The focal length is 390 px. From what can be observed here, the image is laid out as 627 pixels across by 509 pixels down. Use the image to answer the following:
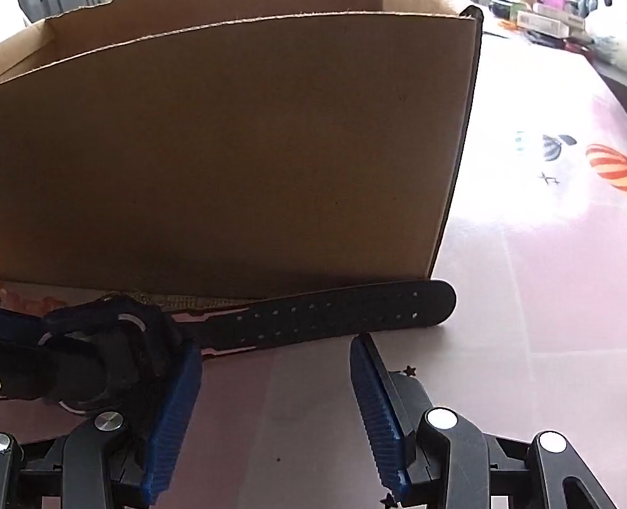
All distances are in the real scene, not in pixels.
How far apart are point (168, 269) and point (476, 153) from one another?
0.191 metres

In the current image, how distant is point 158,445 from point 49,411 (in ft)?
0.313

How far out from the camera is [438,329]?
5.61 inches

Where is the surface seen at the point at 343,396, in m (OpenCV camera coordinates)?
(0.011, 0.049, 0.128)

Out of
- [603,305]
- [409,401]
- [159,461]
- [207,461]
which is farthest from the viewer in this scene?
[603,305]

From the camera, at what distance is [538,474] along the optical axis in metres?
0.059

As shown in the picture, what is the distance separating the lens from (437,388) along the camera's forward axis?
12.6 cm

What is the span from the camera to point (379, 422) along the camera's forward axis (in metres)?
0.085

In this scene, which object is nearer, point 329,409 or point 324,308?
point 329,409

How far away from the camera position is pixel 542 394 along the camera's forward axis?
0.390ft

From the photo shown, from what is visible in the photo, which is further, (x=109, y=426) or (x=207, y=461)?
(x=207, y=461)

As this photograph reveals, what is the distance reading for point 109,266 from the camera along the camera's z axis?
6.02 inches

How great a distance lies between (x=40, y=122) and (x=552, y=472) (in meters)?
0.161

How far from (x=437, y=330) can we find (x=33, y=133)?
0.523ft

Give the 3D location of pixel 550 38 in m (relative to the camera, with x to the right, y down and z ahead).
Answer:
(0.608, -0.531, 0.716)

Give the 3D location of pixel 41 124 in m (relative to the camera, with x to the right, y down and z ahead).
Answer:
(-0.083, -0.041, 0.092)

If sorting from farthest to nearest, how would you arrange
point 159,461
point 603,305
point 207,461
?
1. point 603,305
2. point 207,461
3. point 159,461

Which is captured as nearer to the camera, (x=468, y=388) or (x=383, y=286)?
(x=468, y=388)

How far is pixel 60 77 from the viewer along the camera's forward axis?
0.081 metres

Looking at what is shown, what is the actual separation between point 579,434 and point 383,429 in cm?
9.0

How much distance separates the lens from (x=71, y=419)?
0.120 m

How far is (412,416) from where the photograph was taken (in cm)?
8.2

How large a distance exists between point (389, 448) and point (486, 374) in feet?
0.230
